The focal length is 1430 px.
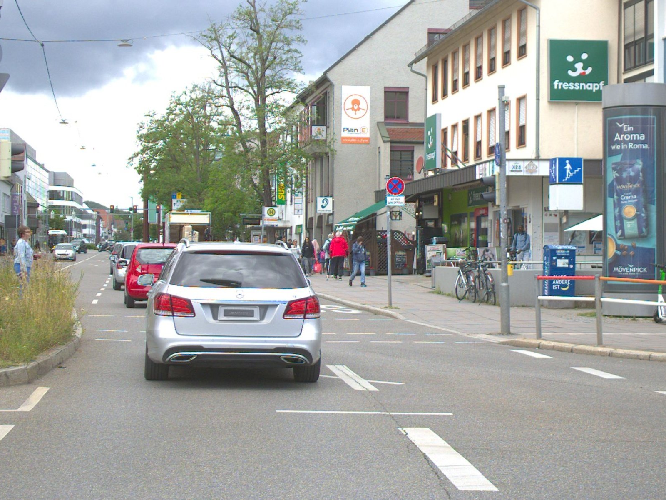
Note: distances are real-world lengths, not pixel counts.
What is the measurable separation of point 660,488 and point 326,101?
7084 centimetres

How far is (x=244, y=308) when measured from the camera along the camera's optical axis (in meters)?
13.7

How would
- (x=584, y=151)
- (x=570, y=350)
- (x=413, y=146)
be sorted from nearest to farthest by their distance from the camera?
(x=570, y=350) < (x=584, y=151) < (x=413, y=146)

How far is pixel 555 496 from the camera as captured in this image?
8.13 meters

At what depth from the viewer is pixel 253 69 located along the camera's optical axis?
77562mm

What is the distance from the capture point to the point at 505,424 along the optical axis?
11411 millimetres

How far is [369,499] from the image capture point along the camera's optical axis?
7.93 metres

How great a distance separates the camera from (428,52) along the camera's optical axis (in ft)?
248

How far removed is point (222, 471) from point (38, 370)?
5.68m

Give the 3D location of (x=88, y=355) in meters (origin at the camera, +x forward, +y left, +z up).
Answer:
(17.26, 2.96, -1.27)

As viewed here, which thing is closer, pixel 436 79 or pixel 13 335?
pixel 13 335

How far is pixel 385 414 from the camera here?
475 inches

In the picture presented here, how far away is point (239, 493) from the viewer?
817 centimetres

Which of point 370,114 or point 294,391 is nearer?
point 294,391

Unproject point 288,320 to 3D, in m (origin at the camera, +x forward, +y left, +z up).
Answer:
(13.78, 0.43, -0.67)

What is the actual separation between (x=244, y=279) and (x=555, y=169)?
30.6 m

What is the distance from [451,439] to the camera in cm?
1069

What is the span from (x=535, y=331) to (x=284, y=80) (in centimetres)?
5363

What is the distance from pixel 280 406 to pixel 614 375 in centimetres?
538

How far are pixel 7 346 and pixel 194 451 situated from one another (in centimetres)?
571

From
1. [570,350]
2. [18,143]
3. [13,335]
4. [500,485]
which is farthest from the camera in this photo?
[18,143]

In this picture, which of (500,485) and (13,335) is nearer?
(500,485)

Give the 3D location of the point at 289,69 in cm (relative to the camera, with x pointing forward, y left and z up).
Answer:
(7635, 234, 959)
